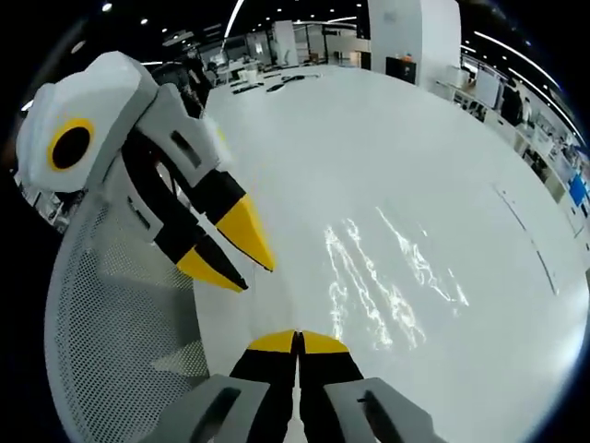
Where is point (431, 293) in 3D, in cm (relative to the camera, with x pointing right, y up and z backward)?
(15.1, -6.3, -17.2)

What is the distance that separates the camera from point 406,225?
0.223 metres

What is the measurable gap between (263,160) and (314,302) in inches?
10.25

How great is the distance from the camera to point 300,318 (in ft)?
0.582

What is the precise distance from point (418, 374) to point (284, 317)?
15.4 centimetres

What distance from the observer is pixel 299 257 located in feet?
0.705

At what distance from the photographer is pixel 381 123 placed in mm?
392

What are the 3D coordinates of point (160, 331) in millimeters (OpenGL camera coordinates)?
(-164, -115, -173)

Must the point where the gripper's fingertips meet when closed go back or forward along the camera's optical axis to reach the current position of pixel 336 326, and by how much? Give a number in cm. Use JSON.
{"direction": "forward", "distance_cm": 4.2}

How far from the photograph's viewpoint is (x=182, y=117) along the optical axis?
79mm

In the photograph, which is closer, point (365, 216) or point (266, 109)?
point (365, 216)

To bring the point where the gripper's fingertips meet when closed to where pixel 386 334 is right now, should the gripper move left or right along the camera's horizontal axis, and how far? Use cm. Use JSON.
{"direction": "right", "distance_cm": 7.7}

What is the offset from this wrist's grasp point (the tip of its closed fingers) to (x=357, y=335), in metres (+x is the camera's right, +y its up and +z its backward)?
(0.047, -0.039, -0.034)

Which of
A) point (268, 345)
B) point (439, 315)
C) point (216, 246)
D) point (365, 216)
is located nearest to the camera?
point (268, 345)

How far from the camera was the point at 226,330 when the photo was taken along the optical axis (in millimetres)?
175

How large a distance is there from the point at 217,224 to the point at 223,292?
0.118 m

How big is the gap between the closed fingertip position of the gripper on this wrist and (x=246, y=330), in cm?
8.6

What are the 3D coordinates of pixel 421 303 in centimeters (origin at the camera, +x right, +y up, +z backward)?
(13.5, -7.1, -16.8)

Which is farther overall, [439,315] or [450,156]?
[450,156]

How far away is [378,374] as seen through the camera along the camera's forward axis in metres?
0.137

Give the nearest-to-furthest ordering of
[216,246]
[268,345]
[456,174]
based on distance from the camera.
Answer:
1. [268,345]
2. [216,246]
3. [456,174]

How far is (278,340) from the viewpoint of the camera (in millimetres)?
91

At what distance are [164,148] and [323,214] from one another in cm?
19.6

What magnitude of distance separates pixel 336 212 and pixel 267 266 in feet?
0.473

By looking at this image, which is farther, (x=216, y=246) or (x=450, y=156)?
(x=450, y=156)

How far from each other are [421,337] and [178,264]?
226 mm

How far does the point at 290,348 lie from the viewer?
0.083 m
